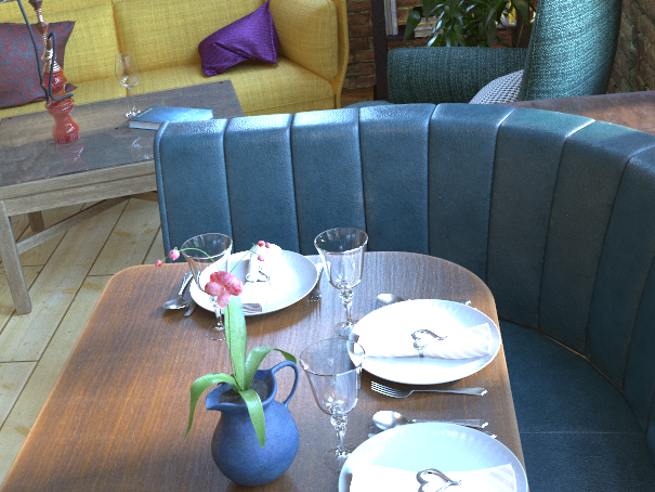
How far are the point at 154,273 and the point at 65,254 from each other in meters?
1.74

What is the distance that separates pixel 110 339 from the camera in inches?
73.8

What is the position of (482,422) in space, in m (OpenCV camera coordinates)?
(0.25, 0.28, 1.55)

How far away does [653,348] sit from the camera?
6.25 ft

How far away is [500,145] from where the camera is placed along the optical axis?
2.25 meters

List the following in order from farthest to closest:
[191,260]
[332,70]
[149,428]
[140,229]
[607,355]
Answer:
1. [332,70]
2. [140,229]
3. [607,355]
4. [191,260]
5. [149,428]

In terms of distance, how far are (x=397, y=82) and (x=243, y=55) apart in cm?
117

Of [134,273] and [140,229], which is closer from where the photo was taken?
[134,273]

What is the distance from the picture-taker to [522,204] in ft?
7.35

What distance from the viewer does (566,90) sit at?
8.26 ft

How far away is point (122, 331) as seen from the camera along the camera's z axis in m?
1.90

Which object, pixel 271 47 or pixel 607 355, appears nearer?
pixel 607 355

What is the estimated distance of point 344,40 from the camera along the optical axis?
413 cm

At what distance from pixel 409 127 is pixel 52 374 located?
1423mm

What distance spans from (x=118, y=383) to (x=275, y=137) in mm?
857

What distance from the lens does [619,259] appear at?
203 cm

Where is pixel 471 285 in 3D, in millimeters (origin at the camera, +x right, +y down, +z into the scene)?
(285, 78, 1928)

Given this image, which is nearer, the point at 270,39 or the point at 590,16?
the point at 590,16

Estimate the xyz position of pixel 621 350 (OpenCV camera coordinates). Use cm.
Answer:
(61, 22, 205)

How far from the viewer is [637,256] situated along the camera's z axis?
78.0 inches

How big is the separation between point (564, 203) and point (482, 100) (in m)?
0.77

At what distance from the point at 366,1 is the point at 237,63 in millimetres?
843

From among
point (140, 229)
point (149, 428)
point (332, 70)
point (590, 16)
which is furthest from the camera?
point (332, 70)
